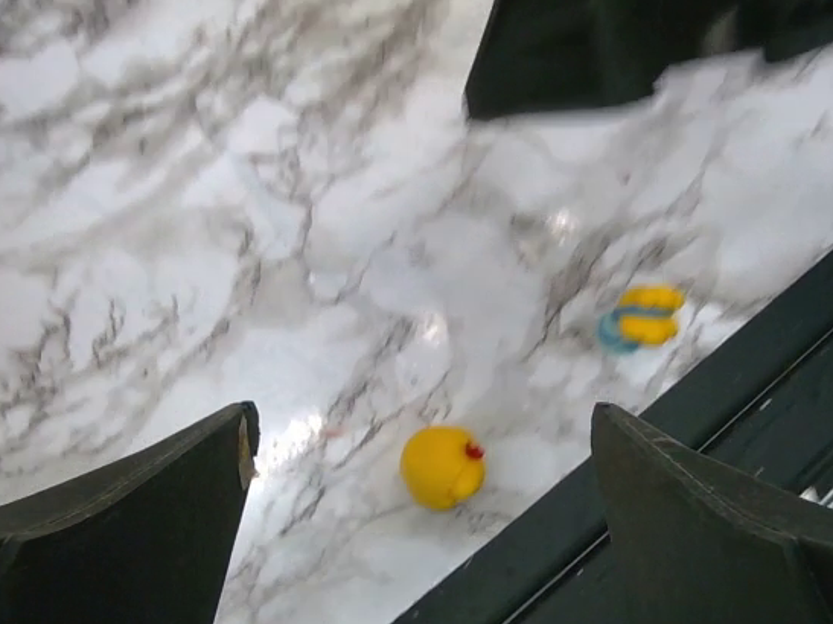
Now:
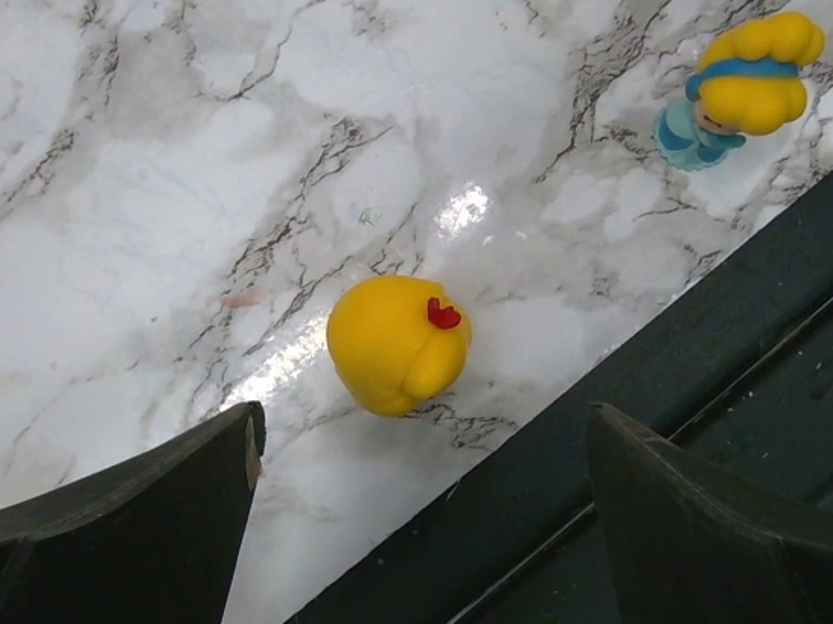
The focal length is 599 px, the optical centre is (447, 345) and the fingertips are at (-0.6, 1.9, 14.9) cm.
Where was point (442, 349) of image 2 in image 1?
[473, 470]
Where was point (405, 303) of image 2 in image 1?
[453, 444]
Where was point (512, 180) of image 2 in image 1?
[508, 359]
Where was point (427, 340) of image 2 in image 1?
[465, 465]
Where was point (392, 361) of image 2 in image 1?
[444, 477]
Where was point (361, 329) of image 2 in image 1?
[426, 459]
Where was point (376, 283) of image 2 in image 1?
[435, 431]
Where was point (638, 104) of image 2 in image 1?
[586, 314]
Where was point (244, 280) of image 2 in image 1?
[335, 419]
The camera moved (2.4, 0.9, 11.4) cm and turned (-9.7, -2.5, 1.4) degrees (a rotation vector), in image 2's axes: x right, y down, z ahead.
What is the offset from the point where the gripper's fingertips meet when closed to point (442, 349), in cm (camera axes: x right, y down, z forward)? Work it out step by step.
In image 1: (473, 470)
Lens distortion: small
With the camera's turn undone = (473, 470) rotated by (9.7, 2.5, -1.4) degrees = (500, 366)
Parallax in x = 500 - 442 = 58 px
Pixels from centre = 500 - 447 = 53 px
Depth = (focal length * move right - pixels from centre * move ahead) / parallax = (599 * 2.4 - 53 * 11.4) / 58 = (1437.6 - 604.2) / 58 = 833.4 / 58 = 14.4 cm
Right of the camera = (x - centre x) * depth / focal length = (442 - 447) * 14.4 / 599 = -0.1 cm
Down from the camera = (y - centre y) * depth / focal length = (349 - 345) * 14.4 / 599 = 0.1 cm
Offset = (right, down, depth) - fingertips = (-0.1, 0.1, 14.4) - (-0.6, 1.9, 14.9) = (0.5, -1.8, -0.5) cm
Between the fingers? maybe
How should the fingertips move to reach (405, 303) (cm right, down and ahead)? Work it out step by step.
In image 1: (453, 444)
Lens distortion: small
With the camera's turn undone = (453, 444) rotated by (9.7, 2.5, -1.4) degrees = (480, 341)
Parallax in x = 480 - 405 = 75 px
Pixels from centre = 480 - 447 = 33 px
Depth = (focal length * move right - pixels from centre * move ahead) / parallax = (599 * 2.4 - 33 * 11.4) / 75 = (1437.6 - 376.2) / 75 = 1061.4 / 75 = 14.2 cm
Right of the camera = (x - centre x) * depth / focal length = (405 - 447) * 14.2 / 599 = -1.0 cm
Down from the camera = (y - centre y) * depth / focal length = (303 - 345) * 14.2 / 599 = -1.0 cm
Offset = (right, down, depth) - fingertips = (-1.0, -1.0, 14.2) - (-0.6, 1.9, 14.9) = (-0.4, -2.9, -0.7) cm
Between the fingers? no
